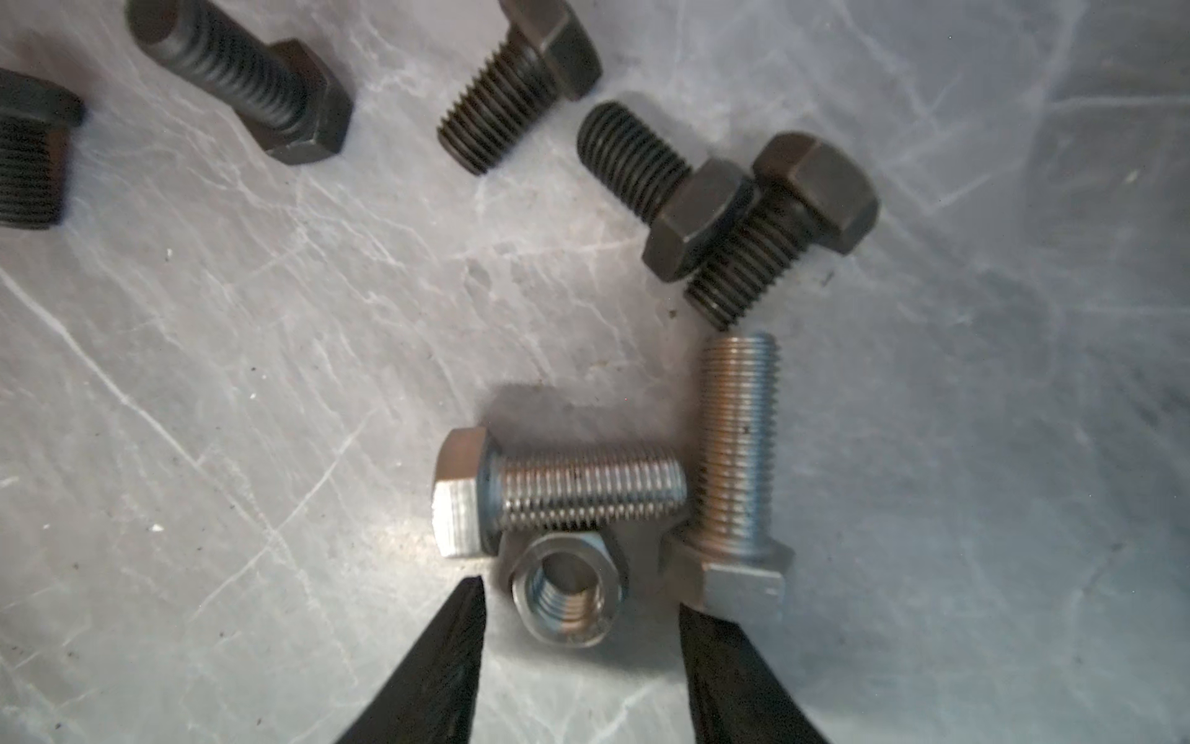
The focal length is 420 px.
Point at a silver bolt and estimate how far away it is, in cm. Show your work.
Position in the image: (576, 491)
Opposite edges: (432, 492), (686, 492)
Apparent size = 686 - 432 = 254 px
Physical size: about 5.0 cm
Depth = focal length * physical size / apparent size = 420 * 5.0 / 254 = 8.3 cm
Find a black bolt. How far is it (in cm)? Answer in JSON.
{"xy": [543, 66], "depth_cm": 8.0}
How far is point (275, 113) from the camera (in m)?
0.09
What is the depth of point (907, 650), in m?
0.09
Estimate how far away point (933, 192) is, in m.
0.09
